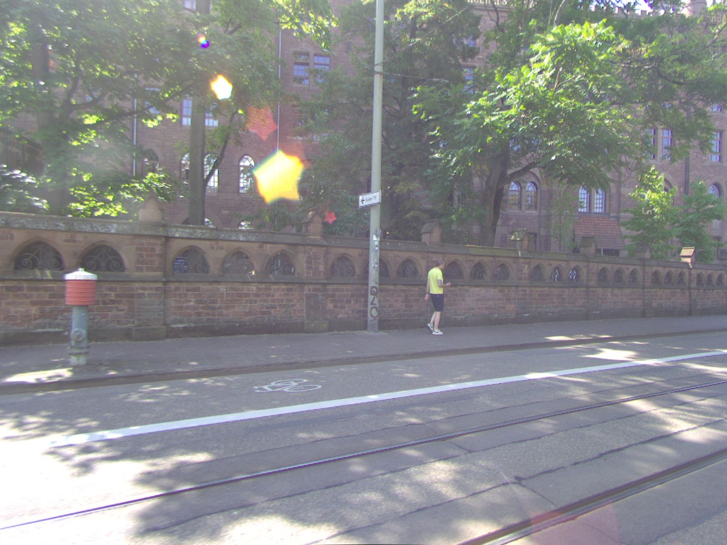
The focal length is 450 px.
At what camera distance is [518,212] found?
3158 cm

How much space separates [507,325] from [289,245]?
21.0 feet

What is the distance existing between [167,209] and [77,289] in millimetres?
22732

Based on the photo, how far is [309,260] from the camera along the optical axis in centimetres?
1052

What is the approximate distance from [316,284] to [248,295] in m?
1.60

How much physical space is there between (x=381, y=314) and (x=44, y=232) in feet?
23.7

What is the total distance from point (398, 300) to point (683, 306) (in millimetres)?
14743

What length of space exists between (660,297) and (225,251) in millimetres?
17403

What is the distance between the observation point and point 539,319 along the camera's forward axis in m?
13.7

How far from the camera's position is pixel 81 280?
6.63 meters

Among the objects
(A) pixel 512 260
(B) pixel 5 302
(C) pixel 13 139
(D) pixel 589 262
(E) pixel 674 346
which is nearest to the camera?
(B) pixel 5 302

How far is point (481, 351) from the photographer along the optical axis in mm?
8943

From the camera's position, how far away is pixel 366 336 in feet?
32.6

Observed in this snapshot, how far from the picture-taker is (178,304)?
9185 millimetres

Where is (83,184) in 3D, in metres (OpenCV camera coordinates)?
(-6.09, -1.85, 9.91)

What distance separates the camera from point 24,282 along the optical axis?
26.1 ft

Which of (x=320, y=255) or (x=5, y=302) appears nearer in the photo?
(x=5, y=302)

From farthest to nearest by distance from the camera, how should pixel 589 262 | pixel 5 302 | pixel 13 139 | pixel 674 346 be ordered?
pixel 589 262 > pixel 13 139 > pixel 674 346 > pixel 5 302

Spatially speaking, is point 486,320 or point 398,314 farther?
point 486,320

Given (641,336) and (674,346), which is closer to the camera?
(674,346)

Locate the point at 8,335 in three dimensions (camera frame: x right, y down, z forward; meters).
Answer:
(-6.09, 1.05, 7.82)

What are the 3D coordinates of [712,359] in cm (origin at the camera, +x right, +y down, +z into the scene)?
(657, 157, 827)

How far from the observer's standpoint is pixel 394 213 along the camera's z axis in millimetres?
20637
